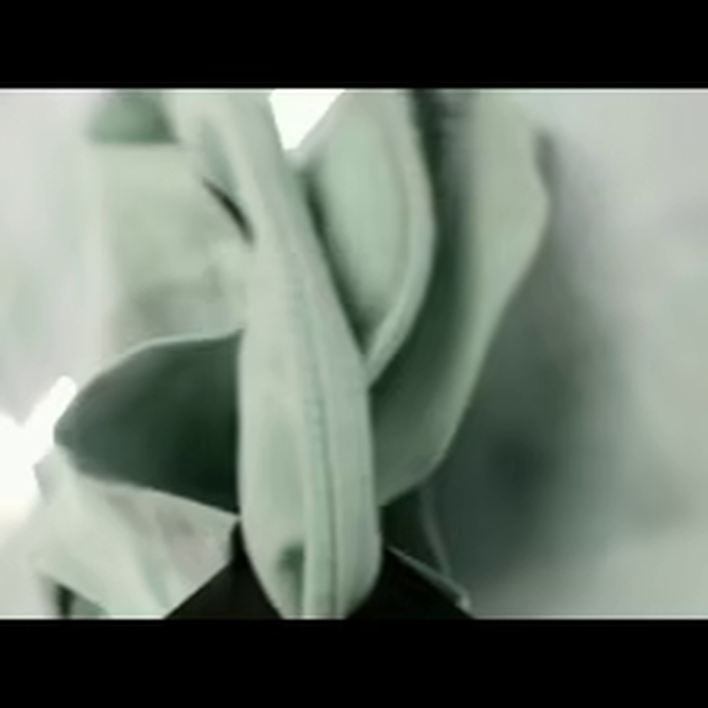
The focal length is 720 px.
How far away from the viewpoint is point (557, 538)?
0.552 feet

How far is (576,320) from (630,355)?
1.7 cm

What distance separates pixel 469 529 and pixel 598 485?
0.039m

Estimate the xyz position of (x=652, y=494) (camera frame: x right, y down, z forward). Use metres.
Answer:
(0.069, 0.020, 0.145)

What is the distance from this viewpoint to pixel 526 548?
0.176 metres

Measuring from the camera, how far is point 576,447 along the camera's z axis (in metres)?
0.163

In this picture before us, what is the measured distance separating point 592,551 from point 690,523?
0.022 metres

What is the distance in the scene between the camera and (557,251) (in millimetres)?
159

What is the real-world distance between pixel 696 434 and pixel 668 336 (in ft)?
0.063

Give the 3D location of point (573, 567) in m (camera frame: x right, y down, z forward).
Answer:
(0.059, 0.038, 0.160)

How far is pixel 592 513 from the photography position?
0.155 m

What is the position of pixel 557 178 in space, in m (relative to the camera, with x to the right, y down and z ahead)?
(0.052, -0.045, 0.151)

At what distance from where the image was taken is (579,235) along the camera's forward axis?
15.3 cm

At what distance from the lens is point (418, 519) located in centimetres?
18.8

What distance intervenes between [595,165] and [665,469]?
2.41 inches

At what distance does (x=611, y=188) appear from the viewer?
0.464ft

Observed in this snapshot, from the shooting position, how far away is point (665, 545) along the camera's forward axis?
0.473ft

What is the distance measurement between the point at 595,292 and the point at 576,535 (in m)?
0.053
